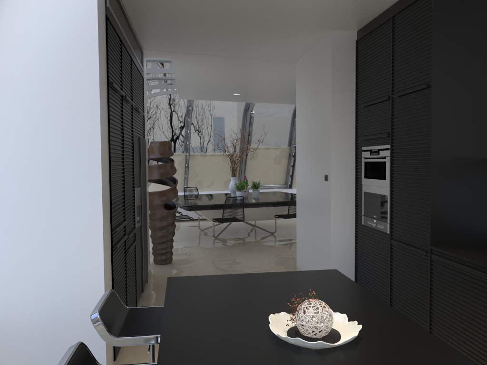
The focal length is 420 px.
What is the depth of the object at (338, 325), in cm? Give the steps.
Edges: (269, 328), (361, 329)
True size ≈ 34.5 cm
Size in pixels = √((361 - 269)² + (329 - 328)²) = 92 px
Distance = focal length · true size / size in pixels = 420 · 34.5 / 92 = 157.5 cm
